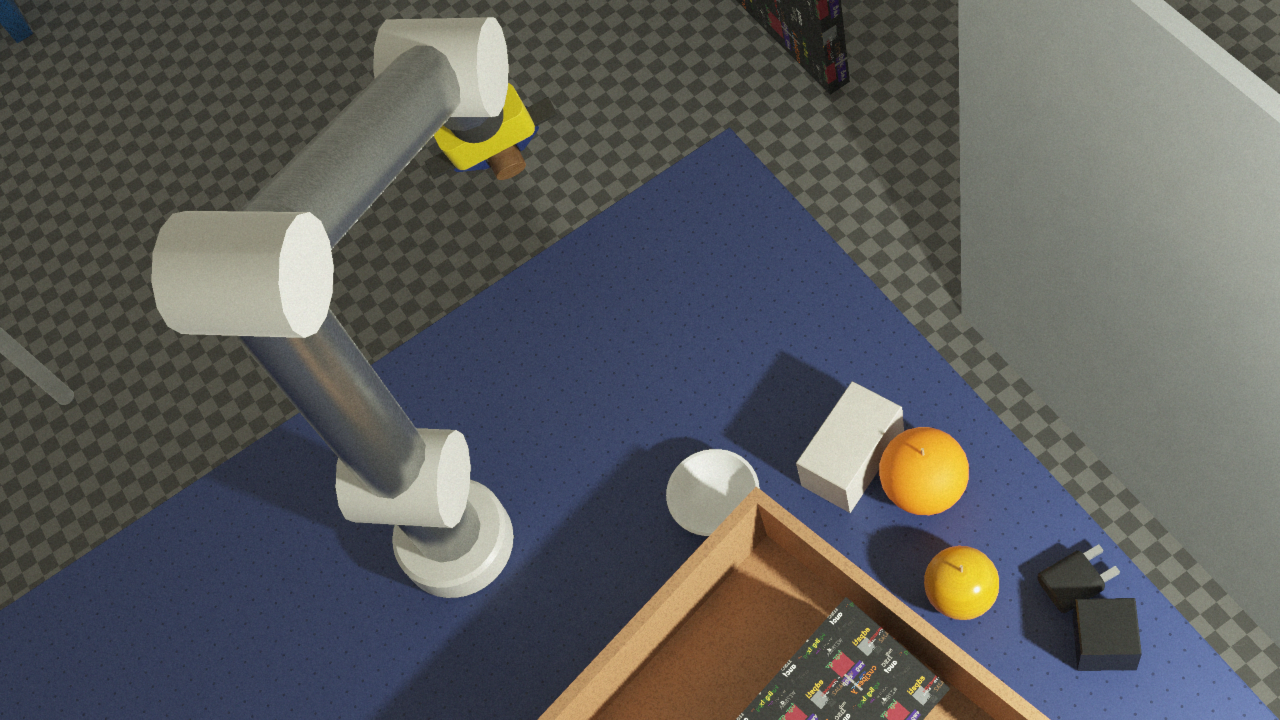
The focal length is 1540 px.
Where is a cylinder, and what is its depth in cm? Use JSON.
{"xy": [507, 163], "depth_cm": 145.5}
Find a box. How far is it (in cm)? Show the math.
Position in the image: (849, 446)
Edge pixels: (818, 494), (882, 397)
Apparent size = √((882 − 818)² + (494 − 397)²) = 116 px
True size ≈ 9.9 cm
Distance from the camera = focal length × true size / apparent size = 1540 × 9.9 / 116 = 131.4 cm
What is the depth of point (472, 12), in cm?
267.7
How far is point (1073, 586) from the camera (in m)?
1.24
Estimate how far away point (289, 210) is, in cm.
98.8
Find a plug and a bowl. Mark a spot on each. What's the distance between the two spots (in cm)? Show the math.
Plug: at (1074, 579), depth ≈ 124.2 cm
Bowl: at (708, 489), depth ≈ 135.7 cm
Offset in the image plane ≈ 29.8 cm
Depth offset = 135.7 − 124.2 = 11.5 cm
Total distance = √(offset in the image plane² + depth offset²) = √(29.8² + 11.5²) = 31.9 cm
